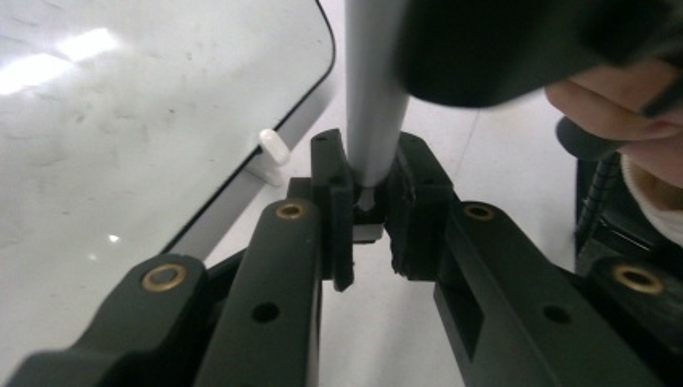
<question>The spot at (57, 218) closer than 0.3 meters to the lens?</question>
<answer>Yes.</answer>
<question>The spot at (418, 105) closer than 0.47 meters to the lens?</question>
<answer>Yes.</answer>
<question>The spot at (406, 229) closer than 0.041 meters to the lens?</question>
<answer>No.</answer>
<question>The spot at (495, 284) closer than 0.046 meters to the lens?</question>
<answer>No.</answer>
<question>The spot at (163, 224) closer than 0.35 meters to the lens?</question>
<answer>Yes.</answer>
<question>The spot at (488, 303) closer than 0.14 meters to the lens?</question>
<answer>Yes.</answer>
